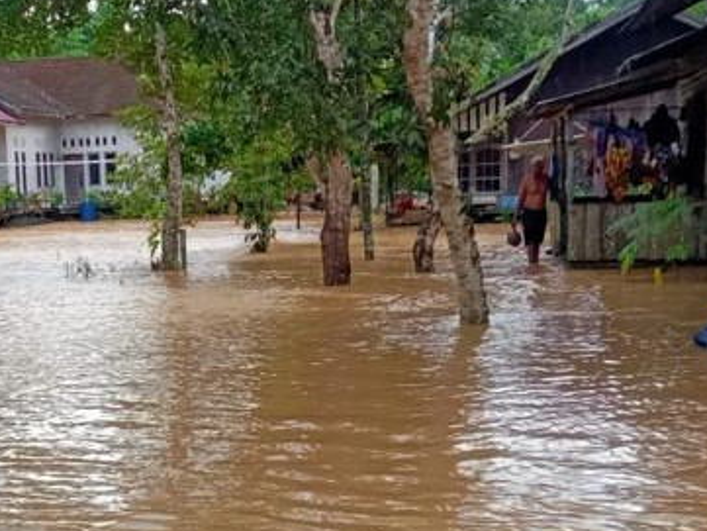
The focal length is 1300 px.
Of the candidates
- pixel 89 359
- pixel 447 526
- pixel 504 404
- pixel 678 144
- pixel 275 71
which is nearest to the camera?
pixel 447 526

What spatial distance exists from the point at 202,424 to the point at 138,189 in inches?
585

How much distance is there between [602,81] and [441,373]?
43.7 ft

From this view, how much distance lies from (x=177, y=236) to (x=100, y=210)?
19492mm

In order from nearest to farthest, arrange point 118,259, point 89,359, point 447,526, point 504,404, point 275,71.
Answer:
point 447,526
point 504,404
point 89,359
point 275,71
point 118,259

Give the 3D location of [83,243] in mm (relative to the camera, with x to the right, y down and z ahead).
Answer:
(-6197, -501, 29415)

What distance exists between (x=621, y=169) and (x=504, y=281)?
357cm

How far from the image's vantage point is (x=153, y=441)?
305 inches

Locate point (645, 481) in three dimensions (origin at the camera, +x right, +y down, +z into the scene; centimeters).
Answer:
(139, 105, 664)

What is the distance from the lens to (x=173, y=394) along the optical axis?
9390 millimetres

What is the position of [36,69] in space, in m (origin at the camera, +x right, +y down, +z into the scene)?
(-11.07, -6.90, 44.58)

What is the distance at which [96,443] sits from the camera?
7717 millimetres

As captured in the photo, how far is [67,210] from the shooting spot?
40.6 metres

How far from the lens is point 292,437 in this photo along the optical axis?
782 cm

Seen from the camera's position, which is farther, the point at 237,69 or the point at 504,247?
the point at 504,247

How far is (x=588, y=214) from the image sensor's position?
19405 mm

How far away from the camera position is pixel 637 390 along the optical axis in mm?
9218

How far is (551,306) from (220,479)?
8384 mm

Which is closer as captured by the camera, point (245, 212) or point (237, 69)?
point (237, 69)

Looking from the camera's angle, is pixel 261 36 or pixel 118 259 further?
pixel 118 259

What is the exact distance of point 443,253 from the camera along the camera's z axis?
24472 mm

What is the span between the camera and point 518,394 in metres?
9.16

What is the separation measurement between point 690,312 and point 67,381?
256 inches
